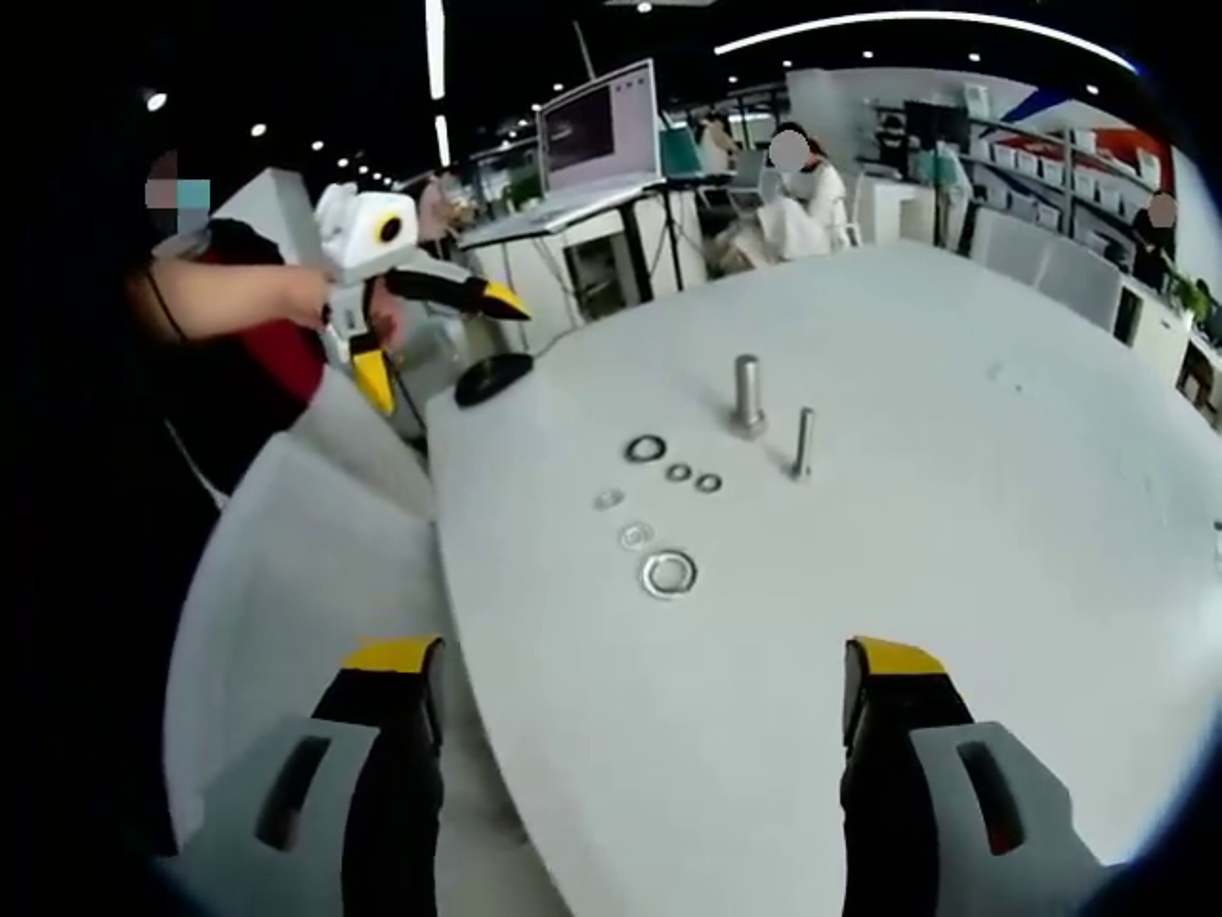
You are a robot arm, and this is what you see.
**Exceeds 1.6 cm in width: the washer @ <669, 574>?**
Yes.

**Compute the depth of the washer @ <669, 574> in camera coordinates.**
Close to 24.5 cm.

